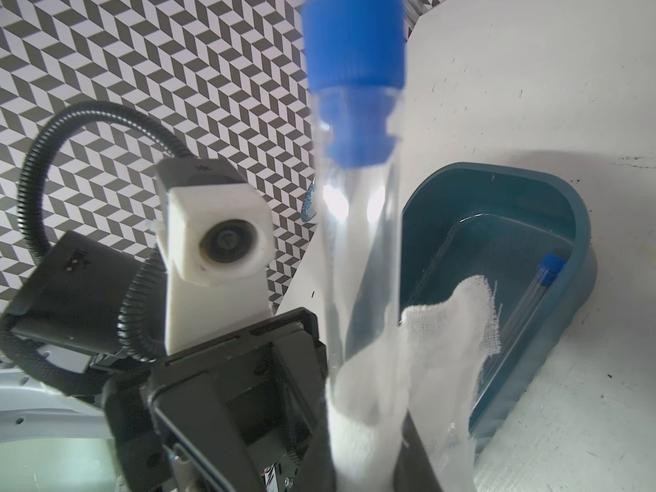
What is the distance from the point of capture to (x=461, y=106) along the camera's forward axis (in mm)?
367

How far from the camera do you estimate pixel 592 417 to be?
5.98 inches

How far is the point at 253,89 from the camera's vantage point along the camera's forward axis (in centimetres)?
55.1

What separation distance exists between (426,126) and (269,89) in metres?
0.322

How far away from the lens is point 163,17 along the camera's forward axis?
481 millimetres

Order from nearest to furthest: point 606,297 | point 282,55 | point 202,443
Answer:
point 202,443 → point 606,297 → point 282,55

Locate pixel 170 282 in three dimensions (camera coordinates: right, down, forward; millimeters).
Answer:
(-60, 13, 109)

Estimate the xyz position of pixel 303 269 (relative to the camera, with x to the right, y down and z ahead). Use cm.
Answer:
(-5.1, 4.9, 61.0)

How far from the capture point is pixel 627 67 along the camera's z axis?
214 millimetres

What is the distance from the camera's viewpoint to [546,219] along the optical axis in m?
0.208

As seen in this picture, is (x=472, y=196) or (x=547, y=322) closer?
(x=547, y=322)

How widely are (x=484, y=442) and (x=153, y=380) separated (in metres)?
0.215

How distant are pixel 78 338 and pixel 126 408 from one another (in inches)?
2.61

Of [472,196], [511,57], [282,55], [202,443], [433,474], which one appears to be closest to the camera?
[433,474]

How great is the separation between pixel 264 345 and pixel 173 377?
0.038 meters

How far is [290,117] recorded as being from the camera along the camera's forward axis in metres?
0.586

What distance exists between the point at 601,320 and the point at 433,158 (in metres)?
0.259

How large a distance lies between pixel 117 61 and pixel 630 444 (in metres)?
0.718

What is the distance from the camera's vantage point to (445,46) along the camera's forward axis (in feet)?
1.507

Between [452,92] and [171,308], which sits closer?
[171,308]

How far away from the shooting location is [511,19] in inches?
13.91

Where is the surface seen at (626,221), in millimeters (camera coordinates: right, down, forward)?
(204, -16, 175)

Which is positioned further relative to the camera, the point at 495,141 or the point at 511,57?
the point at 511,57
